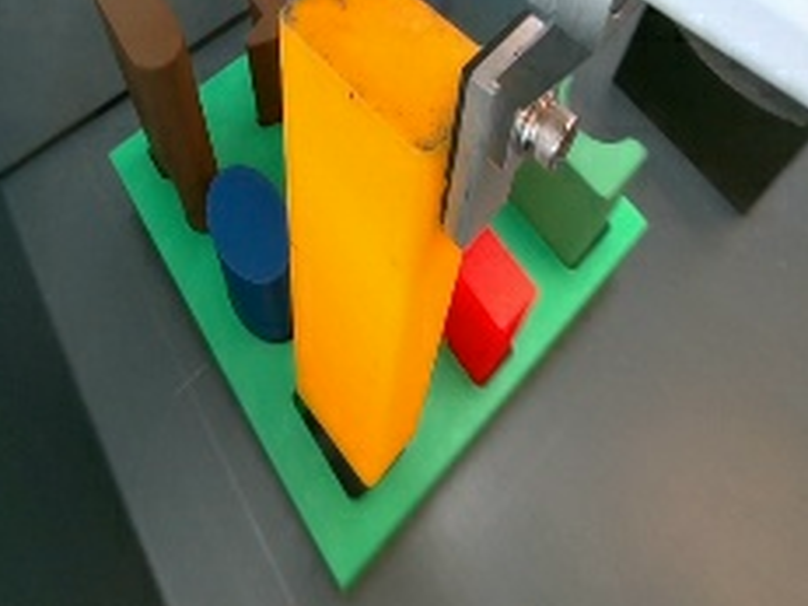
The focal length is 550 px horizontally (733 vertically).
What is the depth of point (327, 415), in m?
0.25
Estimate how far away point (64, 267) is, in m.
0.36
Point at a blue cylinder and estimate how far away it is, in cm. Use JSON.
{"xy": [246, 218], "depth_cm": 25.8}
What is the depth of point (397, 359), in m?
0.18
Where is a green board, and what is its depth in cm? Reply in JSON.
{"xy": [351, 534], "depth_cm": 25.4}
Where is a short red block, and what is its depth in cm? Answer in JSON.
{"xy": [494, 292], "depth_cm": 24.5}
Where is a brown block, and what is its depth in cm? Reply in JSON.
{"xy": [145, 33], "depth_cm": 23.2}
